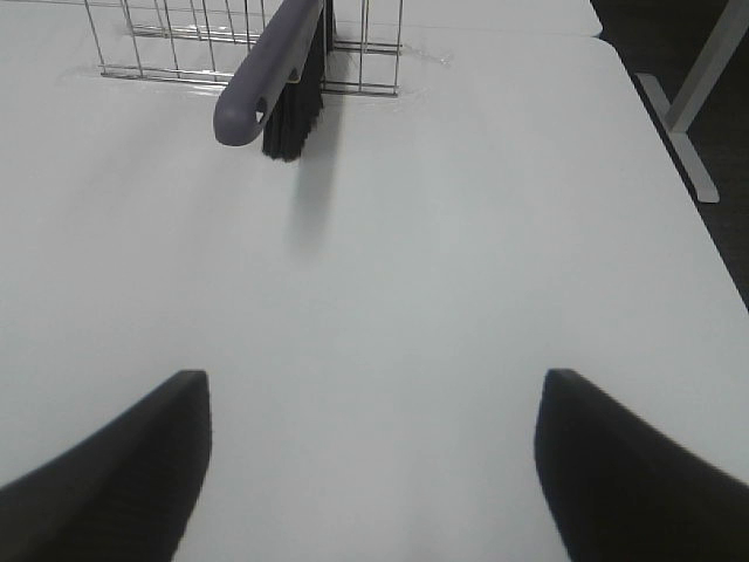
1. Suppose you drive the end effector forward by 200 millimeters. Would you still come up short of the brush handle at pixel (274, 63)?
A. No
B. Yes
B.
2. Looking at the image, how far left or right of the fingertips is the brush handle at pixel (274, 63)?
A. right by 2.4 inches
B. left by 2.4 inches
B.
